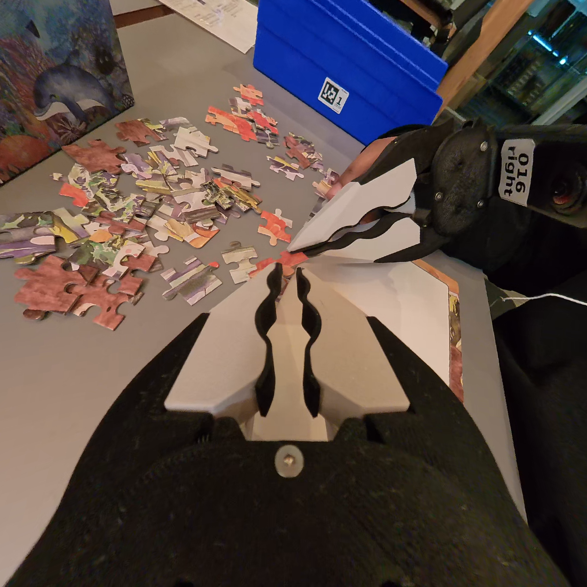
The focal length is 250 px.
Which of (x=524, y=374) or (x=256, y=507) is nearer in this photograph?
(x=256, y=507)

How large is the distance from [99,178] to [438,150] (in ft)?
0.85

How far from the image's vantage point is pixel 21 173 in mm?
183

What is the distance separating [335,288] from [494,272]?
0.28m

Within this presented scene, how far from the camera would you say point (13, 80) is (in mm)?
159

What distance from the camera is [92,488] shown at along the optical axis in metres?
0.05

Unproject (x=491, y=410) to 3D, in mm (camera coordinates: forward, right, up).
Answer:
(250, 200, -119)

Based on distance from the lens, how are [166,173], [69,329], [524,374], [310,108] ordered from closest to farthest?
[69,329] → [166,173] → [524,374] → [310,108]

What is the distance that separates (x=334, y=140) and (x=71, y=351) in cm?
40.4

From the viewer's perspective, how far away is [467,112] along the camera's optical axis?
3700mm

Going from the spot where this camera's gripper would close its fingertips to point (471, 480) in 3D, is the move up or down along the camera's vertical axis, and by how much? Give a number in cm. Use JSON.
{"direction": "down", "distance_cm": 5.3}

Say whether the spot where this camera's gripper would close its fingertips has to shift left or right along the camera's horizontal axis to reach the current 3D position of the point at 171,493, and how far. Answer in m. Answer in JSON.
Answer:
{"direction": "left", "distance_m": 0.023}

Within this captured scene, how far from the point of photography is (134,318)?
16.7 centimetres

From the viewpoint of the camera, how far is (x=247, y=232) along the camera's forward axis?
0.774 feet

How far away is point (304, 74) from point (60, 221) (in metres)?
0.38

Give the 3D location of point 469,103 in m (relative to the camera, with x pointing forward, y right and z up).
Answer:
(3.720, 2.662, 2.870)

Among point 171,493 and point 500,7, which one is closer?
point 171,493

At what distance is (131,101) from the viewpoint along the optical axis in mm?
249

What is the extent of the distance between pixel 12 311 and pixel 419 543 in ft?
0.71

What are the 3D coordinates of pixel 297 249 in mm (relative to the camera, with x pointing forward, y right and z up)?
(177, 3, 32)

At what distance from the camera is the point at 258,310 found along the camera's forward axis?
0.10 metres

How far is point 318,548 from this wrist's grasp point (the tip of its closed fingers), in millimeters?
126

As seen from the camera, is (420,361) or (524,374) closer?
(420,361)

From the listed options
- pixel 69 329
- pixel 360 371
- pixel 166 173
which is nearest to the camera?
pixel 360 371

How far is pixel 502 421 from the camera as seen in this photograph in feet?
0.81

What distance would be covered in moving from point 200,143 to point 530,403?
0.43m

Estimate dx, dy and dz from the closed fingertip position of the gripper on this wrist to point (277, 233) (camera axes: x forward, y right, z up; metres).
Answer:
(0.095, -0.016, 0.046)
